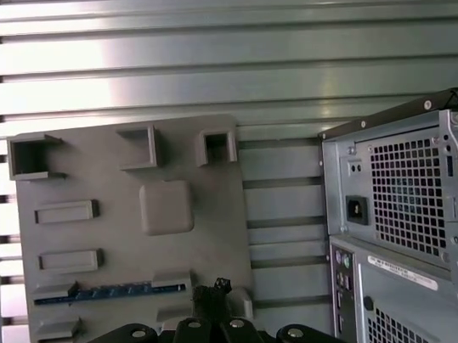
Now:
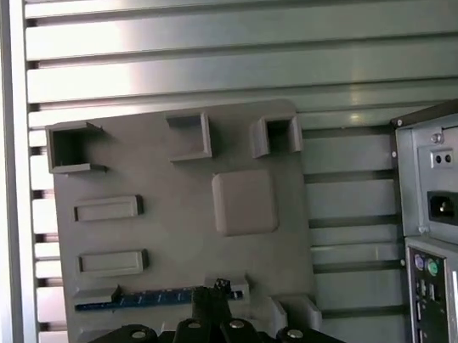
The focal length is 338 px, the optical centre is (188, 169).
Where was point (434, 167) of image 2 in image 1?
[350, 175]
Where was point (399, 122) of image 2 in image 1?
[324, 136]
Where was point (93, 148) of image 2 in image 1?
[53, 156]
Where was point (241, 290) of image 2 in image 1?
[184, 284]
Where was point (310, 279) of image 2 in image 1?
[248, 274]
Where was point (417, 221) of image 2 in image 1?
[339, 221]
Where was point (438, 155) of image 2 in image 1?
[352, 165]
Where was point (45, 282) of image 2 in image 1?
[8, 280]
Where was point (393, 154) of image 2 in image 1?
[320, 163]
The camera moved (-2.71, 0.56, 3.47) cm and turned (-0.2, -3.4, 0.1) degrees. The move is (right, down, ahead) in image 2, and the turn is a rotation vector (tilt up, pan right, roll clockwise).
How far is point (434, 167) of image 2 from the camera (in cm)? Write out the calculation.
Same point in image 1: (350, 175)
Lens distortion: small
With the camera's turn undone = (350, 175) rotated by (0.2, 3.4, -0.1) degrees = (375, 174)
Disparity in x = 375 - 434 = -59 px
Pixels from centre = 375 - 188 = 187 px
Depth = (focal length * move right - pixels from centre * move ahead) / disparity = (338 * (-2.71) - 187 * 3.47) / (-59) = (-915.98 - 648.89) / (-59) = -1564.87 / (-59) = 26.5 cm
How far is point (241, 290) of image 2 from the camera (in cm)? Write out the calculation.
Same point in image 1: (184, 284)
Lens distortion: small
With the camera's turn undone = (184, 284) rotated by (0.2, 3.4, -0.1) degrees = (204, 283)
Disparity in x = 204 - 241 = -37 px
Pixels from centre = 204 - 188 = 16 px
Depth = (focal length * move right - pixels from centre * move ahead) / disparity = (338 * (-2.71) - 16 * 3.47) / (-37) = (-915.98 - 55.52) / (-37) = -971.5 / (-37) = 26.3 cm
